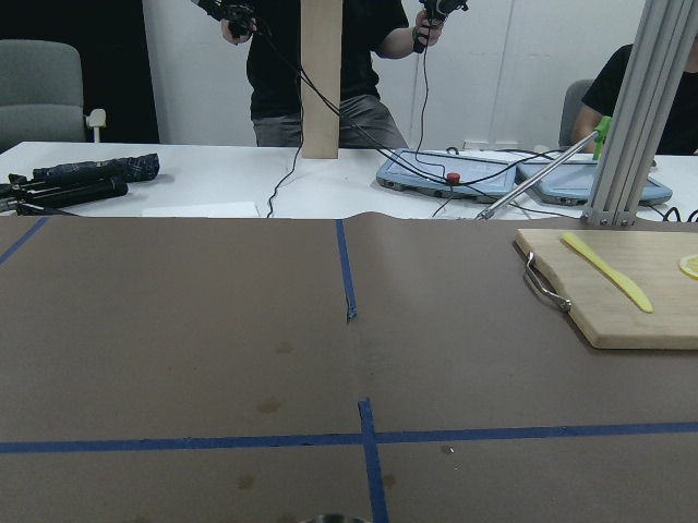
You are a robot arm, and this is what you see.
Query: What is the true 3D distance from point (482, 203) to point (133, 183)? Roughly is fine. Use a full sentence.
Result: The straight-line distance between point (482, 203) and point (133, 183) is 75 centimetres.
Query: Find the distance between point (133, 183) and the camera. Roughly is fine. Use a full sentence.
Result: Along the camera's viewing axis, point (133, 183) is 109 centimetres out.
Query: Is point (192, 472) more than 20 centimetres from where the picture was taken?
Result: Yes
Query: How much distance lies between point (156, 462) and point (128, 286), point to point? Roughly is fine. Use a full sentence.
Result: As the crow flies, point (156, 462) to point (128, 286) is 25 centimetres.
Query: Seen from the camera, which is farther off, point (423, 405) or point (156, 462)? Use a full sentence.
Result: Of point (423, 405) and point (156, 462), the one farther from the camera is point (423, 405).
Query: camera to point (128, 286) distance pls
Roughly is fine. Use a full sentence.
Result: Point (128, 286) appears at a camera distance of 55 centimetres.
